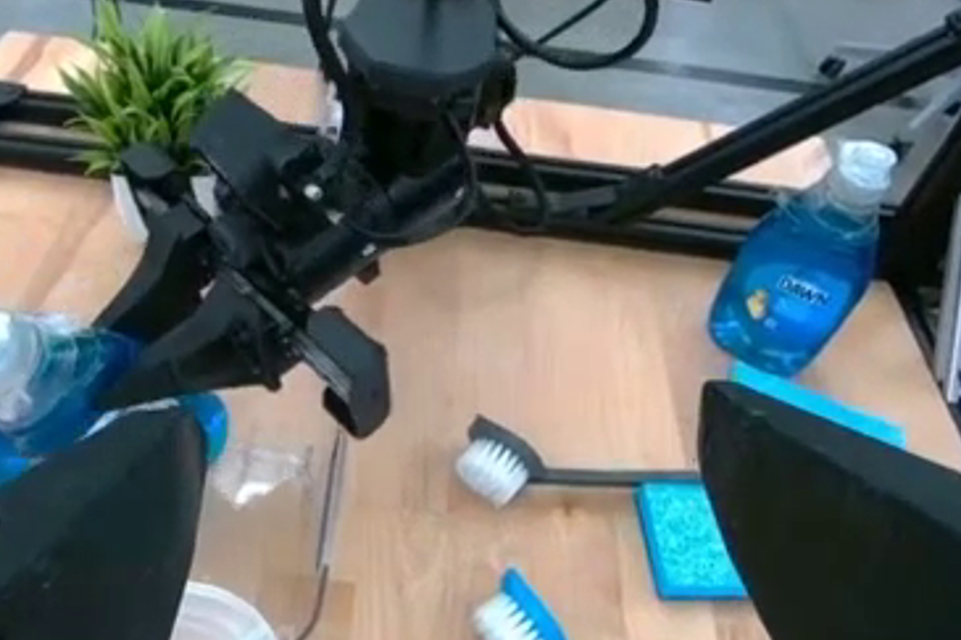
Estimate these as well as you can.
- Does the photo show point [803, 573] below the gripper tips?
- Yes.
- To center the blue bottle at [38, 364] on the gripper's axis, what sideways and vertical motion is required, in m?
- It's 0.135 meters left and 0.089 meters down in the gripper's frame.
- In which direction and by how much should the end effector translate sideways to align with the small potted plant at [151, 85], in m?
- 0.141 meters left or so.
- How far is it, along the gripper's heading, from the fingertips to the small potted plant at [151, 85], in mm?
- That'd be 426 millimeters.
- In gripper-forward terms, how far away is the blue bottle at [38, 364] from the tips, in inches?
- Estimated 7.6 inches.
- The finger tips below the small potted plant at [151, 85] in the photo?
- Yes.
